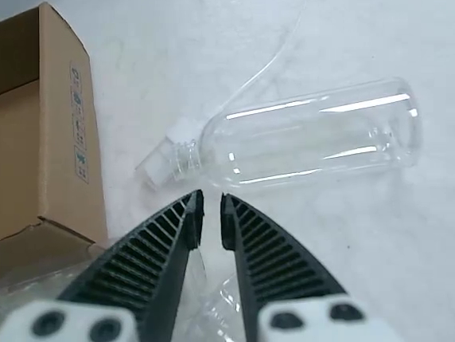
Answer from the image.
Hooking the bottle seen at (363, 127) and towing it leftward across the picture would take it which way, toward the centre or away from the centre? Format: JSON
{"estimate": "toward the centre"}
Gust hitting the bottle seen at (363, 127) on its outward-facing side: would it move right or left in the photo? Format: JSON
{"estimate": "left"}
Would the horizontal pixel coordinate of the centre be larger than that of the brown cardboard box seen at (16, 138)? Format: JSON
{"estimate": "yes"}
